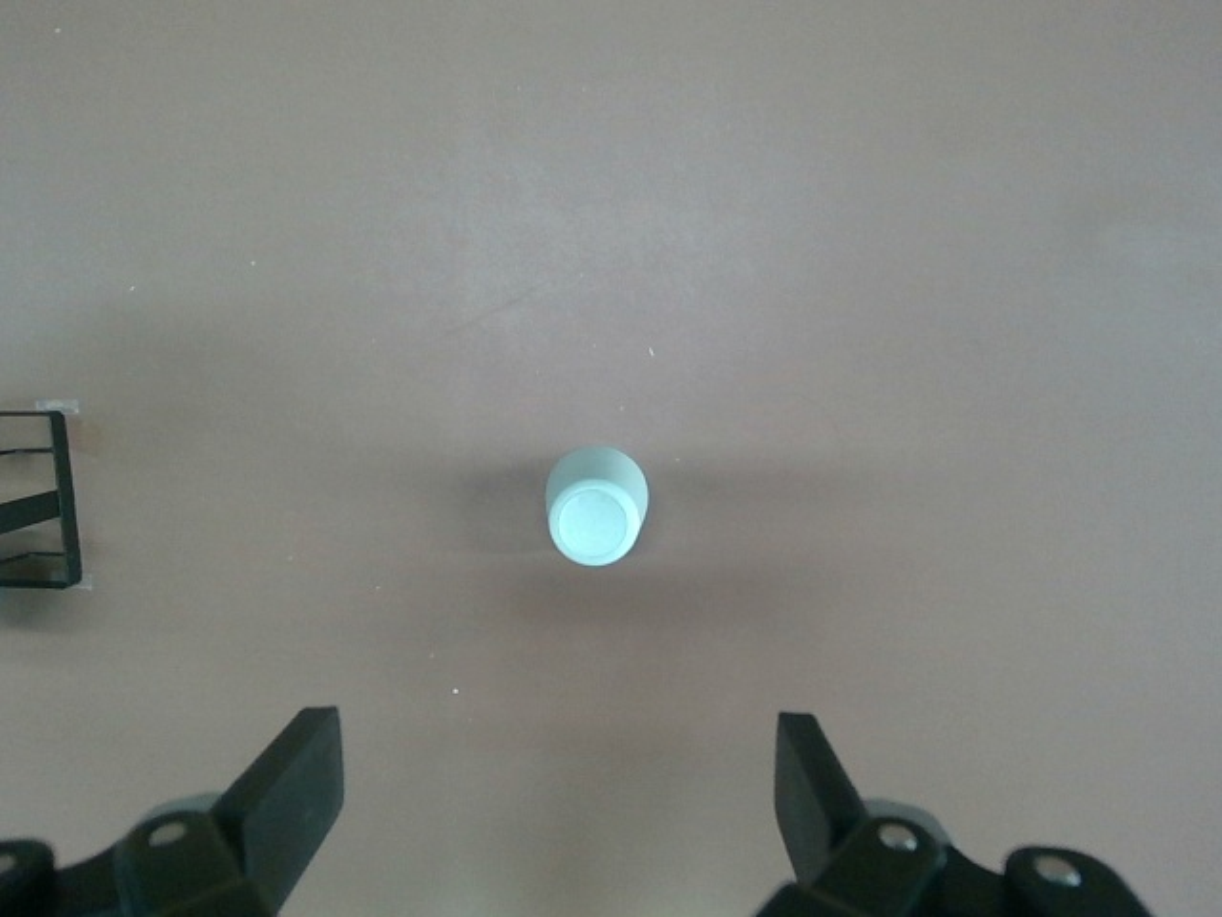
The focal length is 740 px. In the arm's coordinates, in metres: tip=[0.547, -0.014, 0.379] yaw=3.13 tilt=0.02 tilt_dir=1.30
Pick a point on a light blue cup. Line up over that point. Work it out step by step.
Light blue cup: at (596, 486)
Spot straight below the gripper: (595, 494)
Error right in the picture ≈ 0.000 m
Error up in the picture ≈ 0.005 m
Picture right, in the arm's axes = (cos(yaw), sin(yaw)) = (cos(3.13), sin(3.13)) = (-1.000, 0.012)
Picture up, in the arm's axes = (-sin(yaw), cos(yaw)) = (-0.012, -1.000)
Move = error right · picture right + error up · picture up = 0.000 · (-1.000, 0.012) + 0.005 · (-0.012, -1.000) = (0.000, -0.005) m
Goal = tip + move = (0.547, -0.014) + (0.000, -0.005) = (0.547, -0.019) m
Length of the move = √(0.000² + (-0.005)²) = 0.005 m
Already lined up (within 0.02 m)? 0.005 < 0.02, so yes
